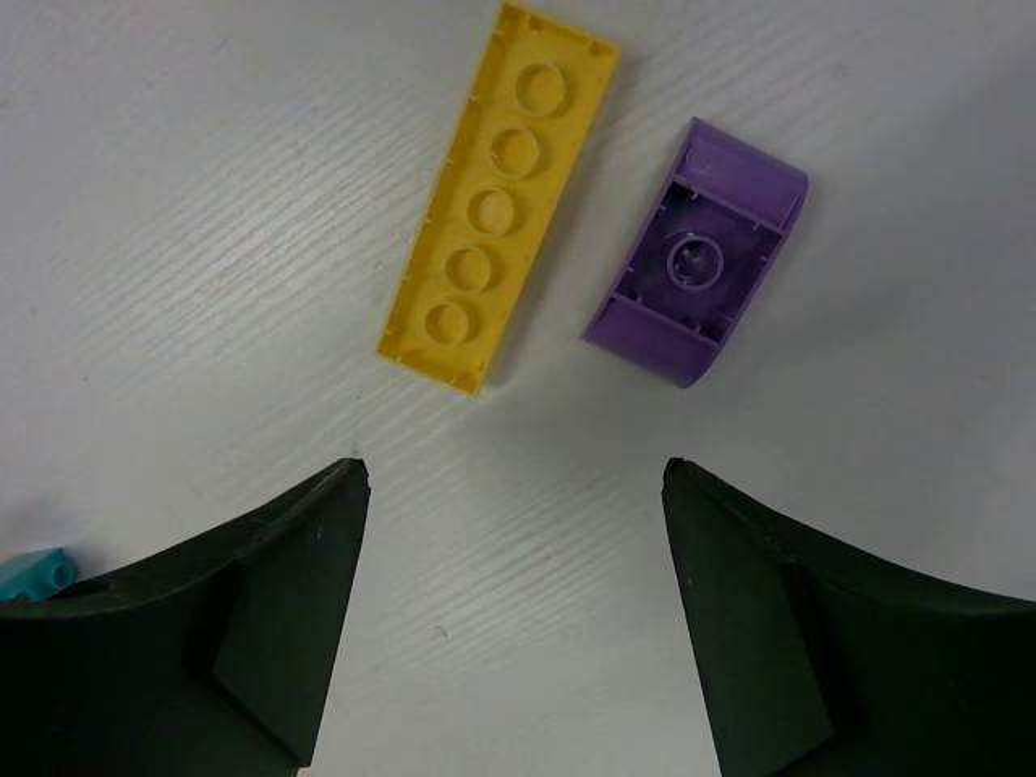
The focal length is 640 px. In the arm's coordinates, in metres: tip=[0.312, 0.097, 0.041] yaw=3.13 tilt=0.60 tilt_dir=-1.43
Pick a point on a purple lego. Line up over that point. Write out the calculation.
Purple lego: at (714, 233)
Where the gripper would land: (529, 420)
Offset right in the picture ≈ 0.046 m
Offset up in the picture ≈ 0.054 m
Picture right, in the arm's axes = (cos(yaw), sin(yaw)) = (cos(3.13), sin(3.13)) = (-1.000, 0.012)
Picture up, in the arm's axes = (-sin(yaw), cos(yaw)) = (-0.012, -1.000)
Move = offset right × picture right + offset up × picture up = 0.046 × (-1.000, 0.012) + 0.054 × (-0.012, -1.000) = (-0.047, -0.053) m
Goal = tip + move = (0.312, 0.097) + (-0.047, -0.053) = (0.265, 0.044) m
Distance to move = √((-0.047)² + (-0.053)²) = 0.071 m
Lined up to begin with (within 0.02 m)? 0.071 ≥ 0.02, so no
